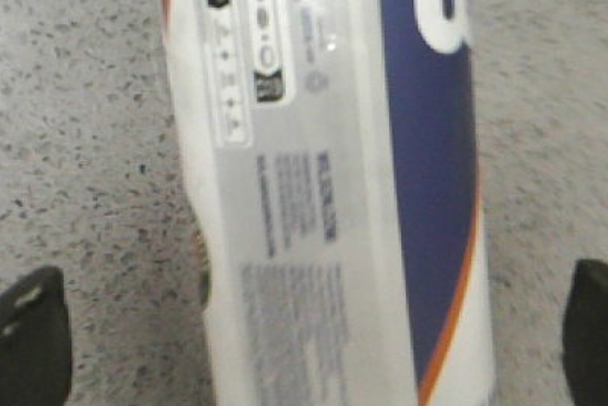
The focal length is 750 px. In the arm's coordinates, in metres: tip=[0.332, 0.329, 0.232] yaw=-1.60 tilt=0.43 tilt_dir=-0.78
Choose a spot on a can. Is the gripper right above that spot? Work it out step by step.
Can: pixel (324, 149)
Going straight down, the gripper lands at: (338, 321)
Gap right in the picture ≈ -0.006 m
Gap up in the picture ≈ 0.028 m
Picture right, in the arm's axes = (cos(yaw), sin(yaw)) = (cos(-1.60), sin(-1.60)) = (-0.029, -1.000)
Picture up, in the arm's axes = (-sin(yaw), cos(yaw)) = (1.000, -0.029)
Move = gap right * picture right + gap up * picture up = -0.006 * (-0.029, -1.000) + 0.028 * (1.000, -0.029) = (0.028, 0.005) m
Goal = tip + move = (0.332, 0.329) + (0.028, 0.005) = (0.360, 0.334) m
Length of the move = sqrt(0.028^2 + 0.005^2) = 0.028 m
Lined up (within 0.02 m)? 0.028 >= 0.02, so no
